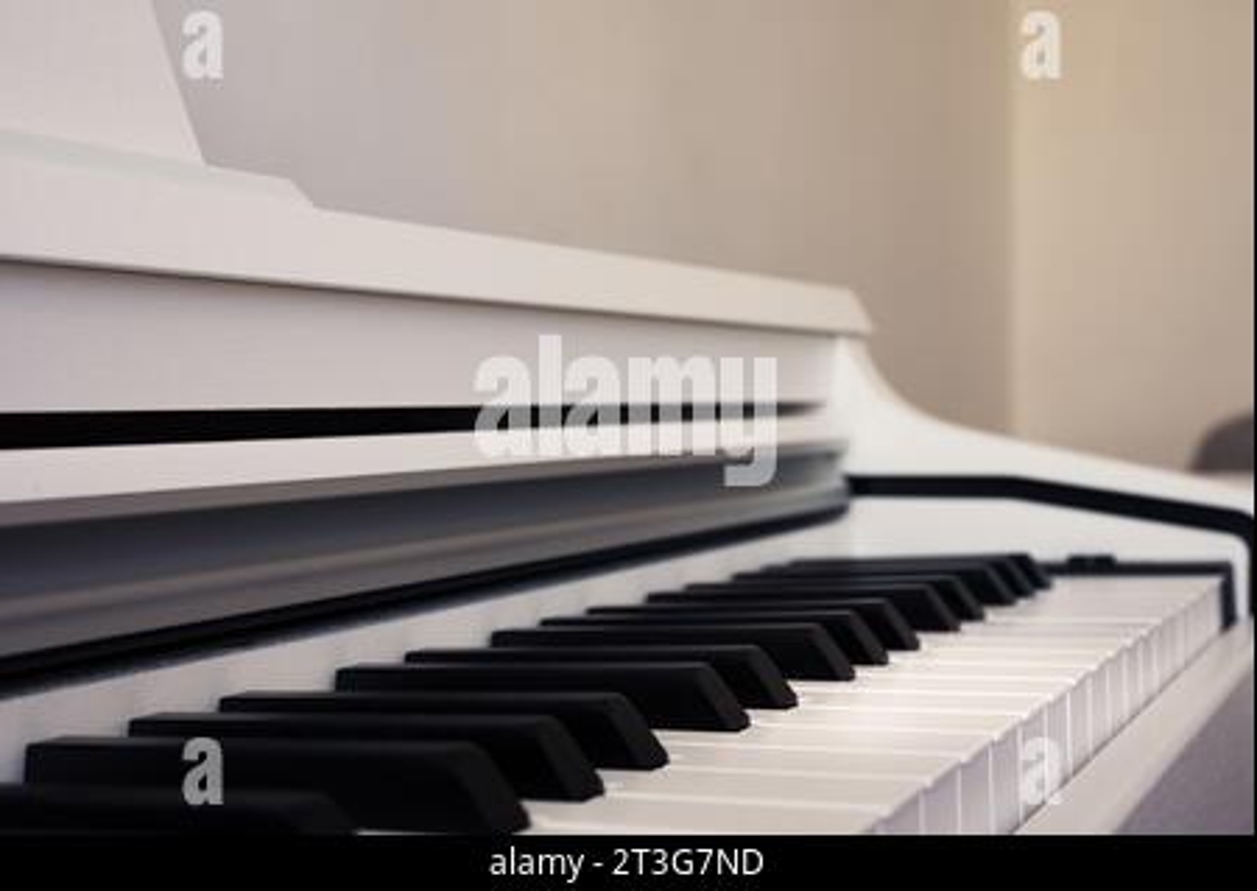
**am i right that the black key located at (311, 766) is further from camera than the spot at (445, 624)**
no

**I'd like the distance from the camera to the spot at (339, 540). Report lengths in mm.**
Depth: 637 mm.

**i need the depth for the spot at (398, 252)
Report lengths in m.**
0.644 m.

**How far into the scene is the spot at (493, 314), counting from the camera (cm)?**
69.7 cm or so.

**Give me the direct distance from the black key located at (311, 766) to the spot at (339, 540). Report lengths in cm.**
11.8 cm or so.

